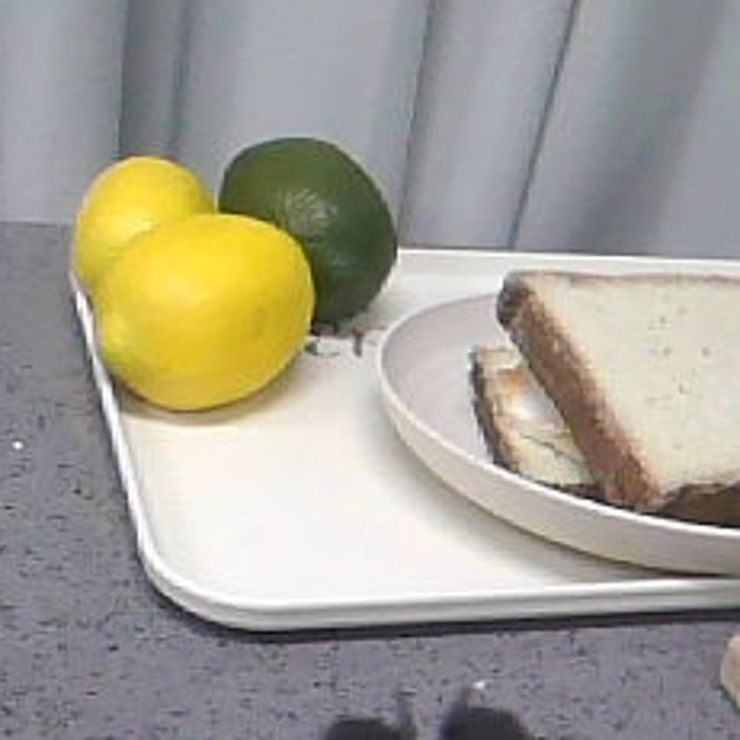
Prompt: Could you check if the bread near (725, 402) is to the left or right of the tray near (283, 507) in this image?
Response: right

Prompt: Compared with the bread, which side is the round white plate near (440, 379) on in the image, left or right?
Response: left

Prompt: Which way in the image, up or down, should the robot move the tray near (283, 507) to put it at the whole lemon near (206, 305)?
Response: up

Prompt: To reach the whole lemon, which way would the bread need to slide across the image, right or left?
Response: left

